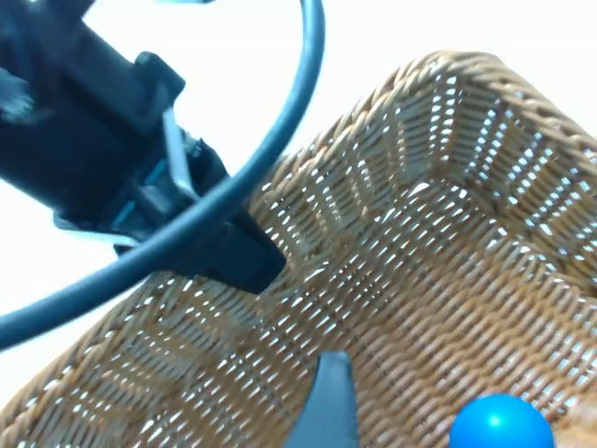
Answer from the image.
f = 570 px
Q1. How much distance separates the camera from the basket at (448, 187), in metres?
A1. The camera is 0.356 metres from the basket at (448, 187).

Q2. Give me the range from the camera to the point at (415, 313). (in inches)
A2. Depth: 13.0 inches.

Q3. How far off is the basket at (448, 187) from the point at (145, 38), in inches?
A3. I'd say 12.8 inches.

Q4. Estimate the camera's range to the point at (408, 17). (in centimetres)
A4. Somewhere near 51.0 centimetres.

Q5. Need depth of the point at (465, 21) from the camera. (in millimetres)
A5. About 503 millimetres from the camera.

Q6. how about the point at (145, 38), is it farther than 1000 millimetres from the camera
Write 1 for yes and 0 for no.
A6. 0

